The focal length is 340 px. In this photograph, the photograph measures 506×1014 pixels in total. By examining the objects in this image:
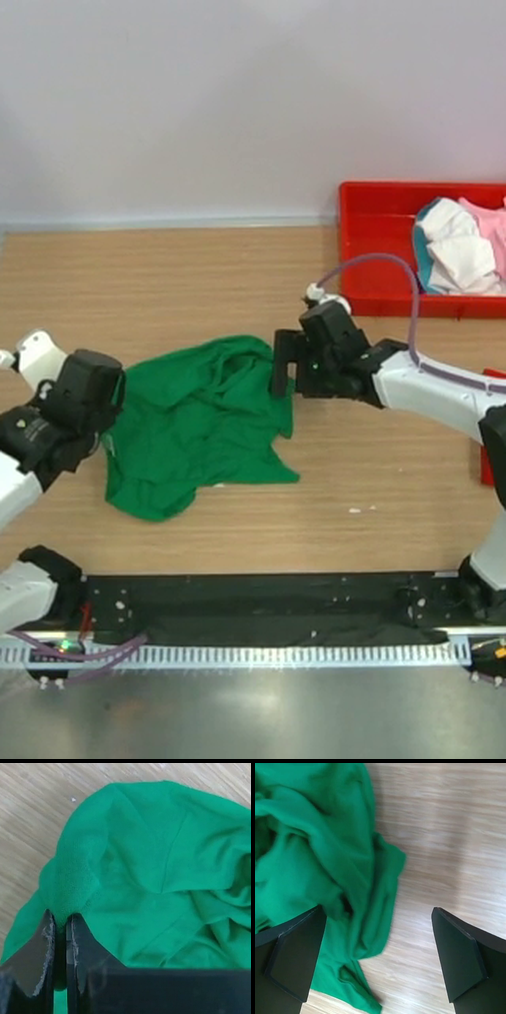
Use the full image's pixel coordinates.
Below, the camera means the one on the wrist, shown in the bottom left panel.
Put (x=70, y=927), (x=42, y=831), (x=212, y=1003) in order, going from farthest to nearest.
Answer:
(x=42, y=831)
(x=70, y=927)
(x=212, y=1003)

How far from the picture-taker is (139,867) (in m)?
0.295

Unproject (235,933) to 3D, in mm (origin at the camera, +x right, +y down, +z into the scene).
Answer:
(100, 42, 331)

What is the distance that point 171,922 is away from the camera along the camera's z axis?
32.3 cm

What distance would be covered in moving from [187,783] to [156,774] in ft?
0.116

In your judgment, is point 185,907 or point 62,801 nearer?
point 62,801

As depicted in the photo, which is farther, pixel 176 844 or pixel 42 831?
pixel 176 844

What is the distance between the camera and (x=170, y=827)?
30.4cm

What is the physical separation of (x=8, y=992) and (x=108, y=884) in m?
0.263

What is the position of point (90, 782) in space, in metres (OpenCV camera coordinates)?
(-0.031, -0.095, 0.296)

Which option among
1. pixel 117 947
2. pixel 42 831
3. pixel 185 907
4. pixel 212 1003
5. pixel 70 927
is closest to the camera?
pixel 212 1003

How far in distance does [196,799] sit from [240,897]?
0.098m

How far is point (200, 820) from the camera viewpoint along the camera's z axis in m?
0.317

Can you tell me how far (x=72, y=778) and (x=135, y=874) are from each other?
0.331 ft

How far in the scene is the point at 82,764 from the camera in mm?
291

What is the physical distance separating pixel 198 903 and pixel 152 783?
11.8 centimetres

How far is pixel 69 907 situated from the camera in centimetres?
15.4

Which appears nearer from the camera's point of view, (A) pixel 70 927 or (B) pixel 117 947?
(A) pixel 70 927

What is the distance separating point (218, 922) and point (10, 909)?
0.191m

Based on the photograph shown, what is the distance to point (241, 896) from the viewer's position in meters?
0.326

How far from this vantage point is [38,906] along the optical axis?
0.897 feet

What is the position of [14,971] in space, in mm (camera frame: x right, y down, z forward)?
(-28, 21, 82)

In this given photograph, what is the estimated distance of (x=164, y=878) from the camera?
30.7 centimetres
